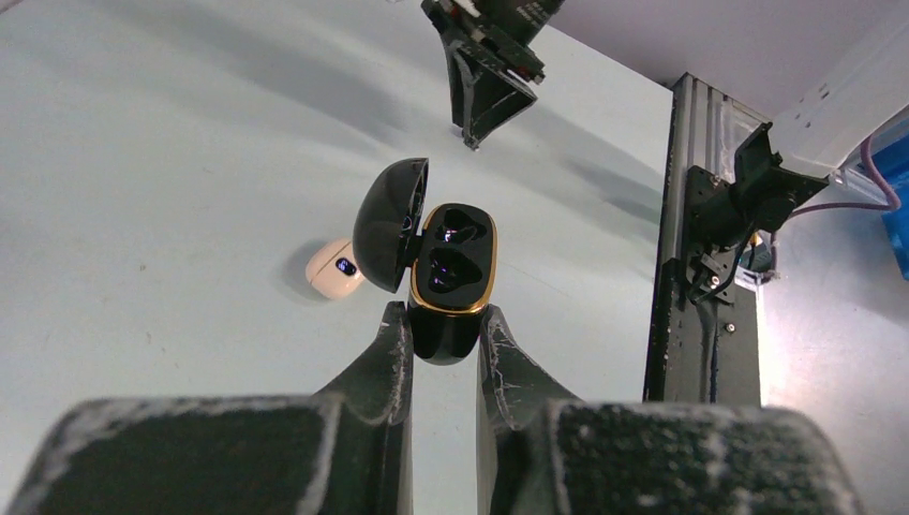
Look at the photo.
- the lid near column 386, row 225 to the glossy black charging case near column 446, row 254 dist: 2 cm
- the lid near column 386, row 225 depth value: 12 cm
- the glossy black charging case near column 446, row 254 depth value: 13 cm
